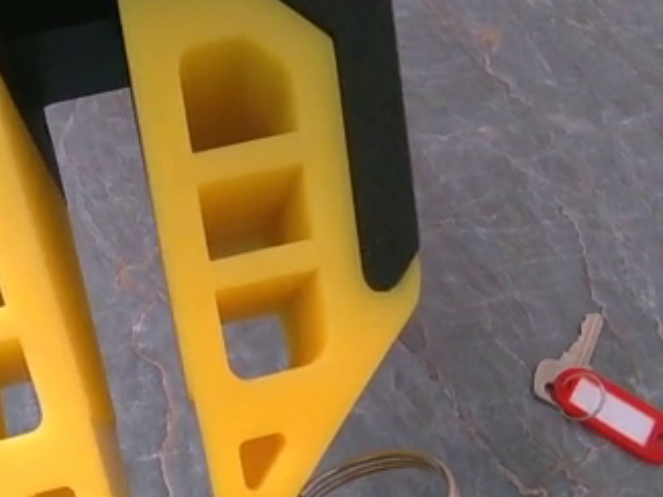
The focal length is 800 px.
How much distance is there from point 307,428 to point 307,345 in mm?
10

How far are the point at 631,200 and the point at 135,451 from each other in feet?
0.841

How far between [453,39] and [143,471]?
1.000ft

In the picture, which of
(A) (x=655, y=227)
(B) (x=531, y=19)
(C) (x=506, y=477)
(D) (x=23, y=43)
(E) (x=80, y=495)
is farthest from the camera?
(B) (x=531, y=19)

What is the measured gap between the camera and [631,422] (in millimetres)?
305

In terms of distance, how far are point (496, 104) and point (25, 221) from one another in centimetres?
37.6

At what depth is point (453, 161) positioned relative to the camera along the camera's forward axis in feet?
1.297

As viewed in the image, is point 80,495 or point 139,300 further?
point 139,300

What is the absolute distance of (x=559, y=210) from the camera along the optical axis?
0.383 m

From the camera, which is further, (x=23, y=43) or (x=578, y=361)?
(x=578, y=361)

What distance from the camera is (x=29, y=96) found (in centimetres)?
11.6

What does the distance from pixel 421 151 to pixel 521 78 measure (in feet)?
0.286

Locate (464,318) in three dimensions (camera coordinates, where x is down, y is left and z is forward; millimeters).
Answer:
(29, -53, 332)

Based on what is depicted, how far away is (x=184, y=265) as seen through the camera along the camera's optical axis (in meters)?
0.081

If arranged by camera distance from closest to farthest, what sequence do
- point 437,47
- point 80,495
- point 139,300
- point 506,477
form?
point 80,495 < point 506,477 < point 139,300 < point 437,47

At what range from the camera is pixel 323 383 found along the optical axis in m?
0.086

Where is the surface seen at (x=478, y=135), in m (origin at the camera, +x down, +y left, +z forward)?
(-0.055, -0.070, 0.411)

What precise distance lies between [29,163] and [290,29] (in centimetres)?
3.2

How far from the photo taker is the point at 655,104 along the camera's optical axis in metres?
0.446

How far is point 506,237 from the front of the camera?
36.6cm

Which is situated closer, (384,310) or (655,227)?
(384,310)

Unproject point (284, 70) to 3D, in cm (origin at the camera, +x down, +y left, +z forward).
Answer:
(-1.8, 0.5, 8.2)

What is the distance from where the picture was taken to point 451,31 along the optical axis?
468 mm
